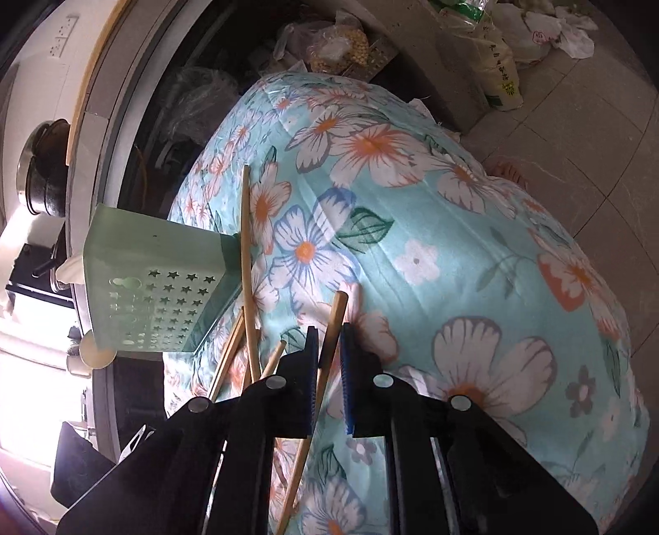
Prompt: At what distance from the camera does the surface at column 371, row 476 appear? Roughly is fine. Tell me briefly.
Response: The surface at column 371, row 476 sits 0.09 m from the camera.

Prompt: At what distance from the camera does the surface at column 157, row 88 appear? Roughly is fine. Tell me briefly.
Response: The surface at column 157, row 88 sits 0.28 m from the camera.

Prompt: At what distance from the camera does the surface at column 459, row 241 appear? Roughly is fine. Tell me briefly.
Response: The surface at column 459, row 241 sits 0.09 m from the camera.

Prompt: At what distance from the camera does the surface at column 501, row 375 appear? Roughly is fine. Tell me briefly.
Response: The surface at column 501, row 375 sits 0.07 m from the camera.

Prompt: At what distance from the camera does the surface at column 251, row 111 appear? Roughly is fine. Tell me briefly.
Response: The surface at column 251, row 111 sits 0.26 m from the camera.

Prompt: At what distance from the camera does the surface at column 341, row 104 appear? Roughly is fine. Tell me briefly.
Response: The surface at column 341, row 104 sits 0.17 m from the camera.

